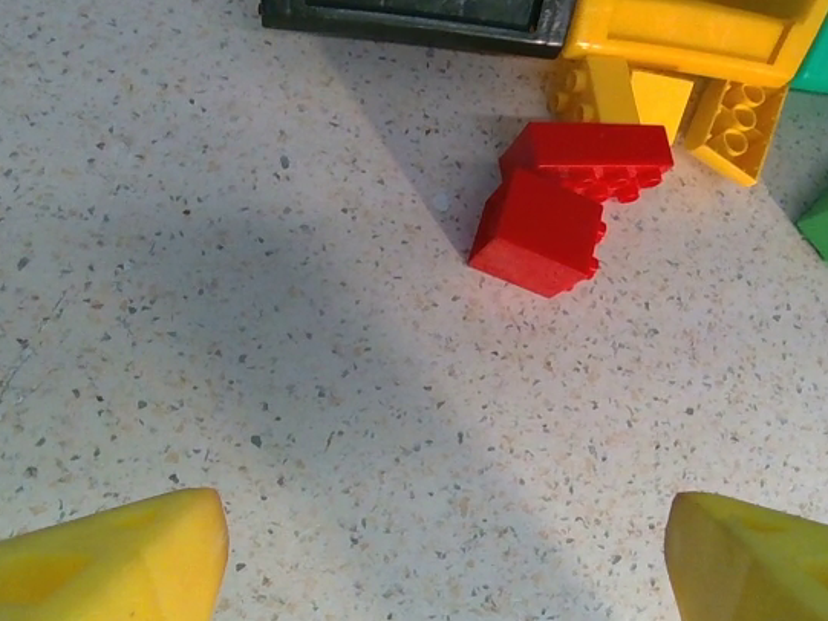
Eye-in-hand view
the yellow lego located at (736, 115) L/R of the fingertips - Right.
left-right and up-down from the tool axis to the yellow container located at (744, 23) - 13.0 cm right; 6.5 cm up.
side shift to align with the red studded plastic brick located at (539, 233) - 3.4 cm right.
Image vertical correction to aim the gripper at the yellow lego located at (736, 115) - Up.
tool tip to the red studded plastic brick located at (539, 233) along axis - 13.9 cm.
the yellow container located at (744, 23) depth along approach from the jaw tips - 22.2 cm.
